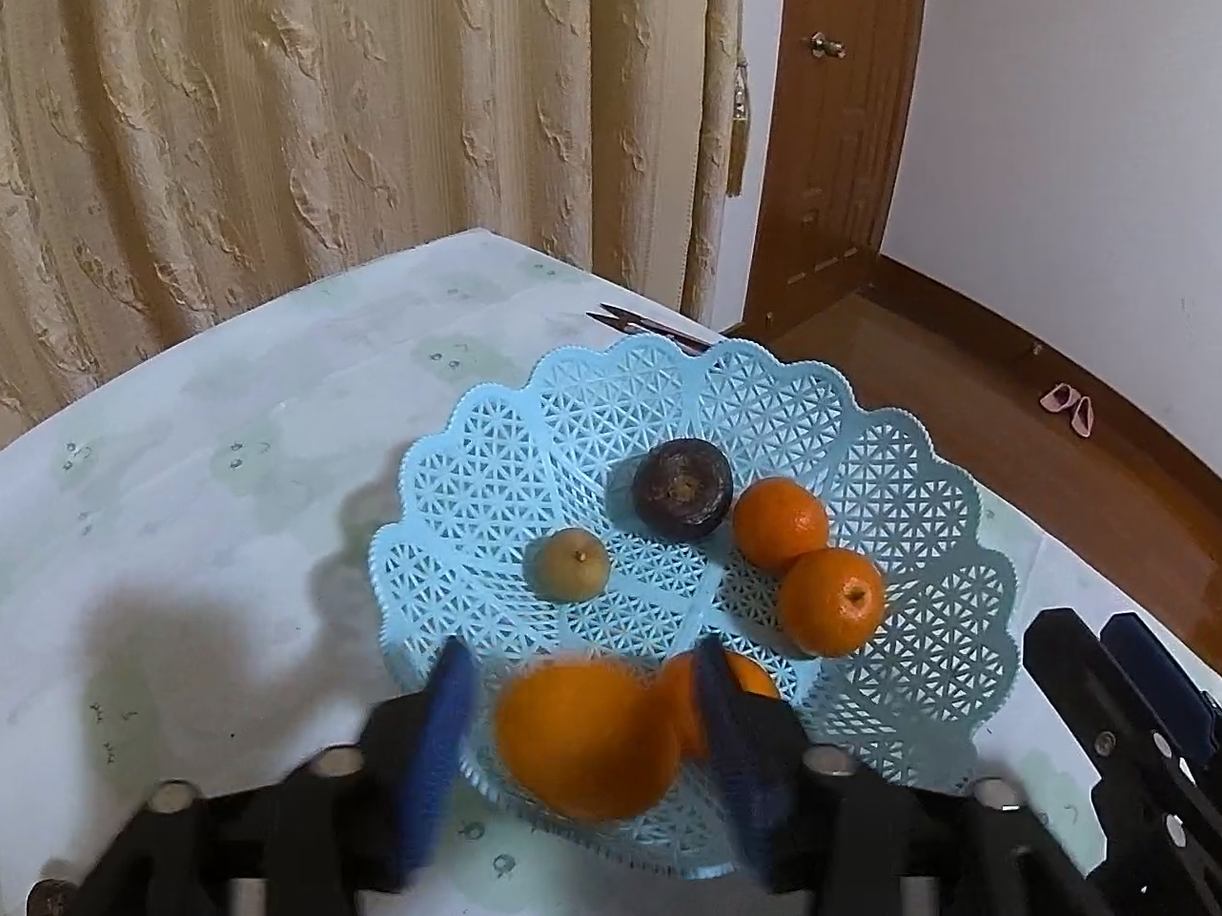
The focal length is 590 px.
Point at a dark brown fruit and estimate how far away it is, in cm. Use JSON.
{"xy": [682, 487], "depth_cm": 23.0}
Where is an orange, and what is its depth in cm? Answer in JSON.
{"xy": [829, 603], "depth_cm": 18.3}
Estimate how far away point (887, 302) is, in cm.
214.1
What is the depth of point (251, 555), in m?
0.237
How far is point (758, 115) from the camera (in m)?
1.090
